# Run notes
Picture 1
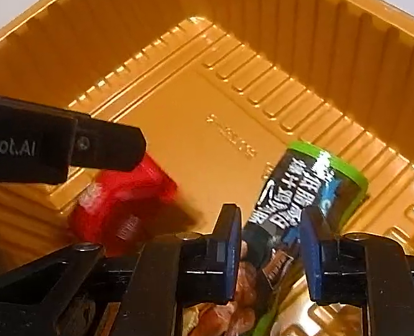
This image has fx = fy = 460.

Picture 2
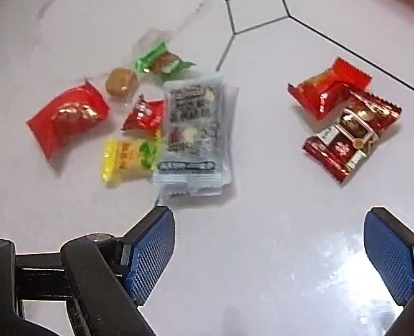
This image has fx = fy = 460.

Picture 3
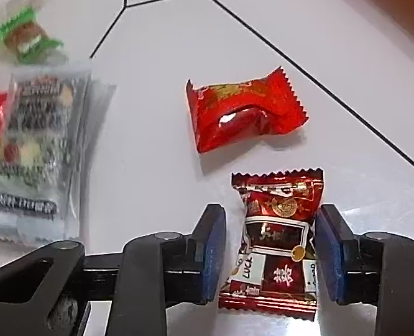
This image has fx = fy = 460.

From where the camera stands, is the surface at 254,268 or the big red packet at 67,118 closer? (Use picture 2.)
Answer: surface at 254,268
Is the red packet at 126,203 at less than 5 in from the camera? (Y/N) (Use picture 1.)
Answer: N
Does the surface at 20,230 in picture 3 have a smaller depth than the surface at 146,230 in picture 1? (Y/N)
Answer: Y
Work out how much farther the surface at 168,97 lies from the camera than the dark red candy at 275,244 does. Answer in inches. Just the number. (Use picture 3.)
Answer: 3
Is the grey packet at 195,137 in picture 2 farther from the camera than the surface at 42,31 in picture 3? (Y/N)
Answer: Y
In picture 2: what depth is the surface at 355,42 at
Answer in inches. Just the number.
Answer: 12
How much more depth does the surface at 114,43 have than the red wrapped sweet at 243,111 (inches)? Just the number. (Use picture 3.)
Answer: 2
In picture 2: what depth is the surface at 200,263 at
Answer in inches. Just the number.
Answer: 11
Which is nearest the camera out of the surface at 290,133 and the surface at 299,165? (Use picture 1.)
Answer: surface at 299,165
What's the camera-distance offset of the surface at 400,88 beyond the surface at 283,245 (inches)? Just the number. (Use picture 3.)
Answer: 2
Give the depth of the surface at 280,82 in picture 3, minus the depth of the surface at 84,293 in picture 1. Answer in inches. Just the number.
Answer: 4
